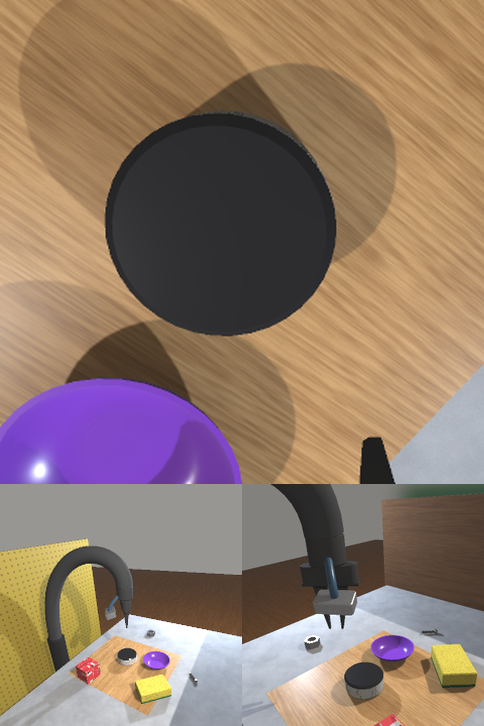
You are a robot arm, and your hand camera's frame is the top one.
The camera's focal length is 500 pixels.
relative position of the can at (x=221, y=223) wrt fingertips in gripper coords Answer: 51 millimeters left; 12 millimeters up; 103 millimeters forward
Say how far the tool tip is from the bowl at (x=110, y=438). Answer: 199 millimeters
